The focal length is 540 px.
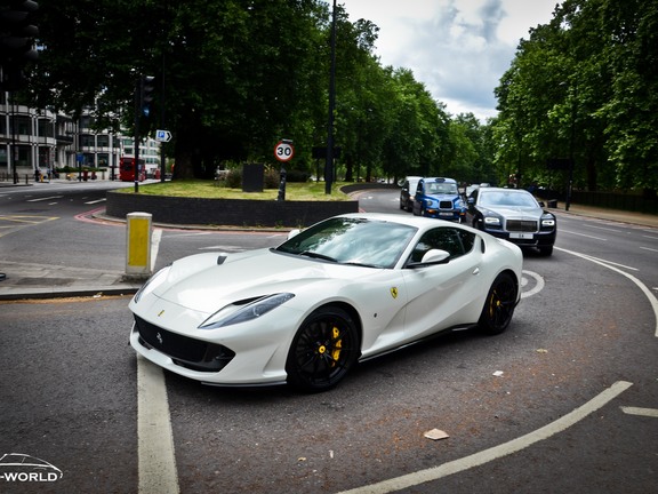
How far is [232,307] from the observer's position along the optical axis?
4114mm

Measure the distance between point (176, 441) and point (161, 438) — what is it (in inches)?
4.5

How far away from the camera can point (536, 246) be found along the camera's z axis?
1357cm

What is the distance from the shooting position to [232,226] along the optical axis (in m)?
18.0

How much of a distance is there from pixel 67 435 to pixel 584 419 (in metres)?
3.67

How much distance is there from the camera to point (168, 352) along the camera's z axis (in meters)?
4.17

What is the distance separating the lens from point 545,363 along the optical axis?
5.44m

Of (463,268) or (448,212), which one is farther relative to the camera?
(448,212)

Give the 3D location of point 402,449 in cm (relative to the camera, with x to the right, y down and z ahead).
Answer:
(48, 132, 353)

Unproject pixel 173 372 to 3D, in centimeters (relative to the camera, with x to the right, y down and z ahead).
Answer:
(-124, 99, 432)

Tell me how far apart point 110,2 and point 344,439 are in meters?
24.9

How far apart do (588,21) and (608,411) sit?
4462 centimetres

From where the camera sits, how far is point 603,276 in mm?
11102

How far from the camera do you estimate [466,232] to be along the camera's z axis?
249 inches

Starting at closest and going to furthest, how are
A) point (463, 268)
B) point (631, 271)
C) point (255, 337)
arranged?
point (255, 337)
point (463, 268)
point (631, 271)

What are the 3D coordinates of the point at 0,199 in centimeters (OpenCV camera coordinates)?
(-1530, -221, 2526)

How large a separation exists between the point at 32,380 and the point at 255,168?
1865 centimetres

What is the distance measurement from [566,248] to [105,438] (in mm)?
14892

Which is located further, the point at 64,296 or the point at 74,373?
the point at 64,296

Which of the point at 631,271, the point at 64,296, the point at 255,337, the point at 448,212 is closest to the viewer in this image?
the point at 255,337

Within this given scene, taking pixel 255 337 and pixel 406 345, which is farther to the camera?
pixel 406 345

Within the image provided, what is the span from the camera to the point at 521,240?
1342cm

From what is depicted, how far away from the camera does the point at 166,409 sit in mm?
3931
